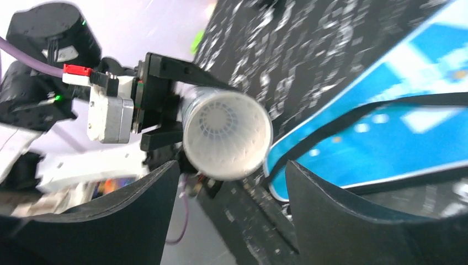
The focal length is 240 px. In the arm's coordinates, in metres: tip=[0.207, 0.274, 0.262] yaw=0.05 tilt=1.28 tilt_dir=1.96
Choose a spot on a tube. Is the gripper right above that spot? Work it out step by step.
Tube: pixel (226, 135)
Spot straight below the gripper: (370, 184)
Error right in the image: about -0.037 m
Error up in the image: about 0.032 m
Image right, in the arm's axes = (cos(yaw), sin(yaw)) = (cos(0.05), sin(0.05)) = (0.999, 0.050)
Image up, in the arm's axes = (-sin(yaw), cos(yaw)) = (-0.050, 0.999)
Move = error right * image right + error up * image up = -0.037 * (0.999, 0.050) + 0.032 * (-0.050, 0.999) = (-0.039, 0.030) m
Target = tip + move = (0.207, 0.274) + (-0.039, 0.030) = (0.168, 0.304) m
Length of the move = sqrt((-0.039)^2 + 0.030^2) = 0.049 m
Lined up (within 0.02 m)? 0.049 >= 0.02, so no
